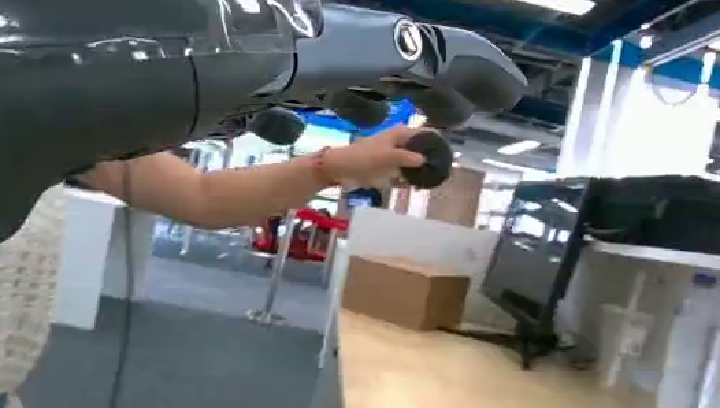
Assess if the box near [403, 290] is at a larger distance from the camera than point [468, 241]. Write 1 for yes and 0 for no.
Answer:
0
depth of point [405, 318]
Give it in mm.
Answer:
around 1206 mm
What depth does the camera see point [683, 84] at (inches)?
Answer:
around 167.4 in
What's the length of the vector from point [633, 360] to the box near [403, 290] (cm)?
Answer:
around 46.0 cm
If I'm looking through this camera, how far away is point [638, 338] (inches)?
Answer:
around 38.2 in
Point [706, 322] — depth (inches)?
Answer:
around 34.0 in
